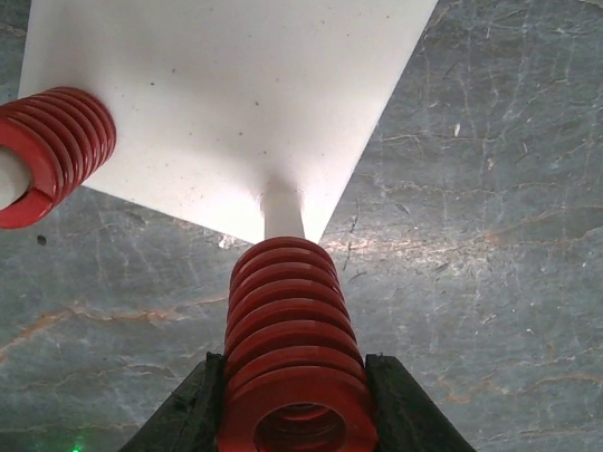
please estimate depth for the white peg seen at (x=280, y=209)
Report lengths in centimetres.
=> 16.4 centimetres
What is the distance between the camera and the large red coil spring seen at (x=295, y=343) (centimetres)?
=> 9.0 centimetres
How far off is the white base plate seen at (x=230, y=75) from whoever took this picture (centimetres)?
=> 15.4 centimetres
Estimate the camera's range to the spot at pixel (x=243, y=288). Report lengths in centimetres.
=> 11.1 centimetres
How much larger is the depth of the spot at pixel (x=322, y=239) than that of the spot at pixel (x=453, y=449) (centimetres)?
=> 14.1 centimetres
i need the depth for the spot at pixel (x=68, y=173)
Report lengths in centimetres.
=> 11.9 centimetres
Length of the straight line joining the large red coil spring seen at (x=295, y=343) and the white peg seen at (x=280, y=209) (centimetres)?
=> 8.0 centimetres
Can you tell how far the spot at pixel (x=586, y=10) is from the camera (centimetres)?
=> 16.5 centimetres
